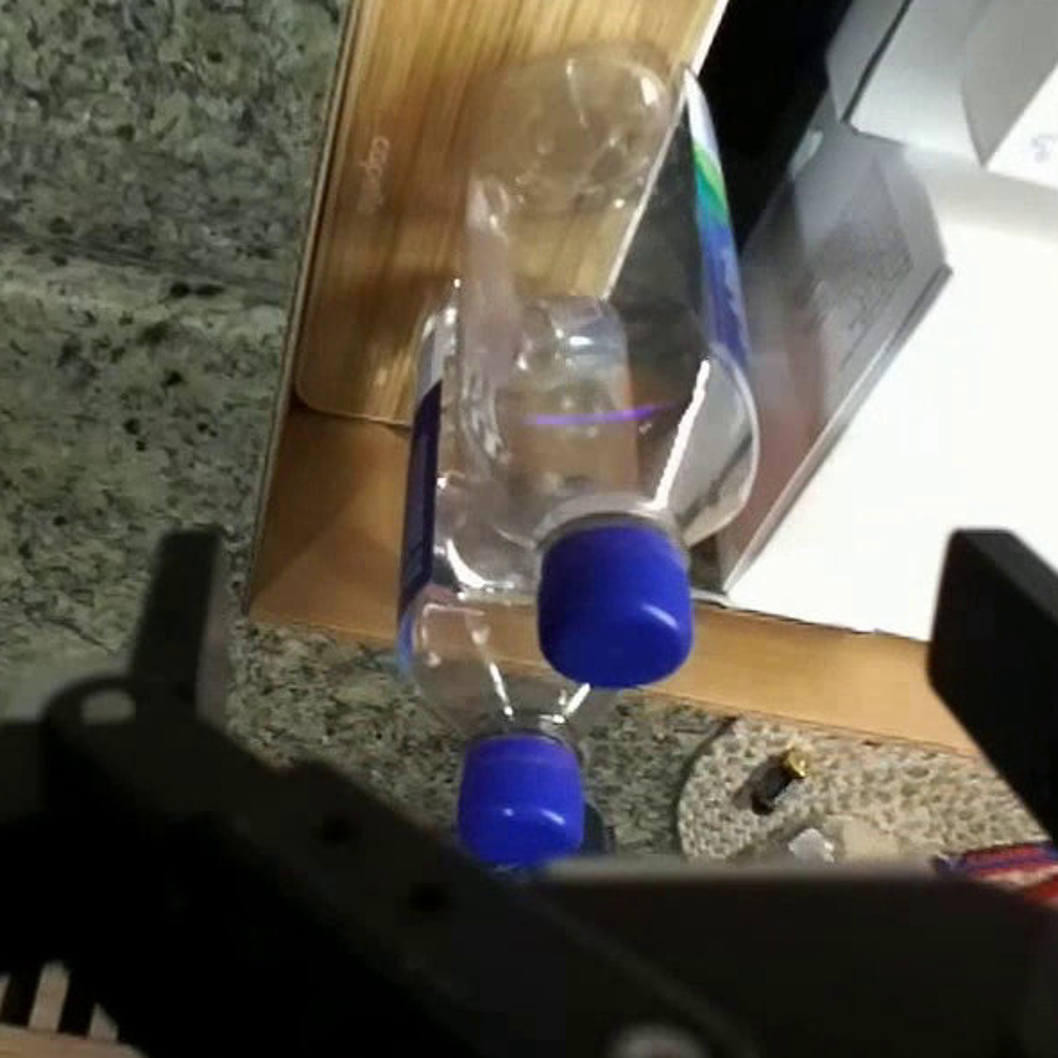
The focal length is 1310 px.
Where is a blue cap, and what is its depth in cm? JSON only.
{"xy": [611, 589], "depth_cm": 25.9}
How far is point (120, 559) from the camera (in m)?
0.628
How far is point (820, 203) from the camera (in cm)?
42.1
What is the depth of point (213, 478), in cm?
58.0
